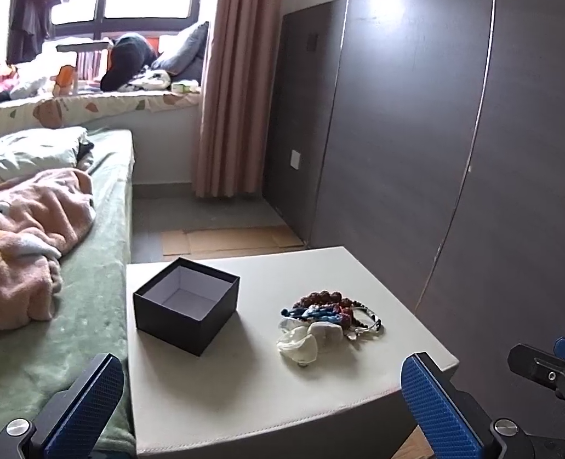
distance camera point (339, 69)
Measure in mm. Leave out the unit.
1303
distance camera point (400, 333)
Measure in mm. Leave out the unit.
483
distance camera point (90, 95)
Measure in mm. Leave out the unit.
1592
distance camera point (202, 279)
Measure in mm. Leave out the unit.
492
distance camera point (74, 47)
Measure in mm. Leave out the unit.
1476
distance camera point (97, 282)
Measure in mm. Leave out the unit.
490
